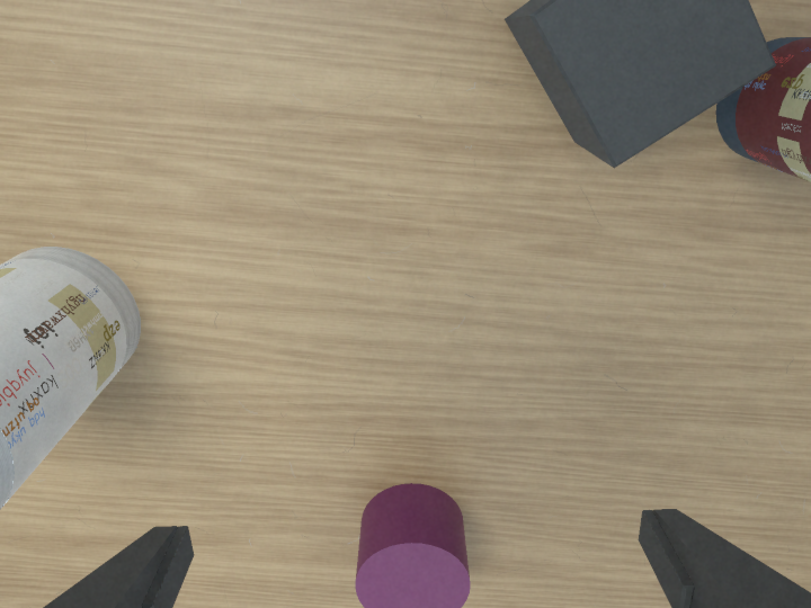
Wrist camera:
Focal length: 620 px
Does the ray from the fingers go within 30 mm of the spot at column 321, row 136? Yes or no?
No
If the end effector travels 80 mm straight along where it's pointed, does it stop short of the cylinder? Yes or no?
Yes
By how much should the gripper move forward to bring its tips level with the cube in mm?
101 mm
in my own camera frame should I move up or down so I'm pointing straight at the cylinder
Down
